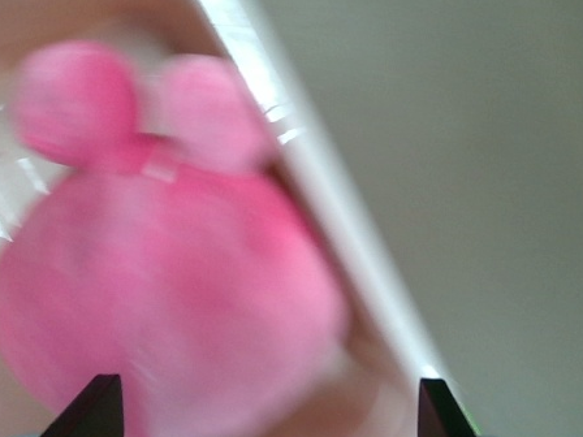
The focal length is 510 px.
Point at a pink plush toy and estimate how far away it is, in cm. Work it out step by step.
Location: (168, 269)
Endpoints: (16, 235), (332, 271)
Apparent span = √((332 − 16)² + (271 − 235)²) = 318 px
True span ≈ 14.2 cm
Depth = focal length × true span / apparent span = 510 × 14.2 / 318 = 22.8 cm
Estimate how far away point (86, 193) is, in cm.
21.2
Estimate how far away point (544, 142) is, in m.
0.384
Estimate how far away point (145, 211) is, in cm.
20.9
